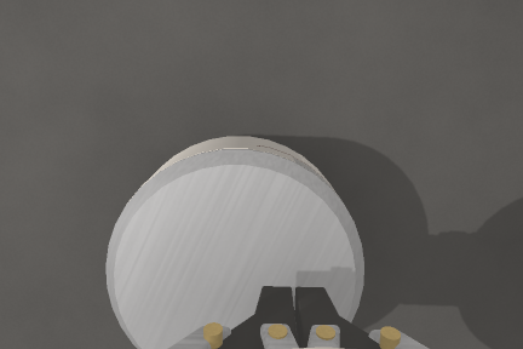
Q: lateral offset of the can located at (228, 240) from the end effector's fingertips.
Roughly 0.8 inches to the left for the can located at (228, 240).
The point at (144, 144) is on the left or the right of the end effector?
Confirmed: left.
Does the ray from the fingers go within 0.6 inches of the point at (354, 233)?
No
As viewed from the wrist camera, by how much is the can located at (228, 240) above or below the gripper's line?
It's 0.8 inches up.
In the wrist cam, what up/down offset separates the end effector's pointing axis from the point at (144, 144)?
A correction of 1.7 inches up.
